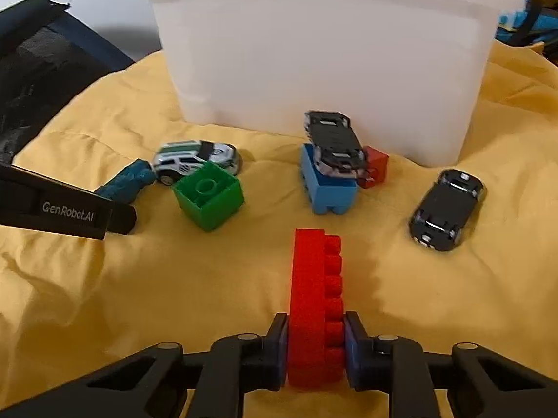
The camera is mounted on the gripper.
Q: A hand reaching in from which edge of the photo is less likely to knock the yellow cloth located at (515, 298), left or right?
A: left
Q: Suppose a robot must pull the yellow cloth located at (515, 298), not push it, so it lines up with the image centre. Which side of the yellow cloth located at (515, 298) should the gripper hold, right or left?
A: left
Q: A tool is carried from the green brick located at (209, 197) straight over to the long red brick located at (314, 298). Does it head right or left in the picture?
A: right
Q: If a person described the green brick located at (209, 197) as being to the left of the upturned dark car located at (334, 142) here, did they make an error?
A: no
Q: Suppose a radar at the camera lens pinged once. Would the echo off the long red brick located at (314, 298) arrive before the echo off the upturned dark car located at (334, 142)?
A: yes
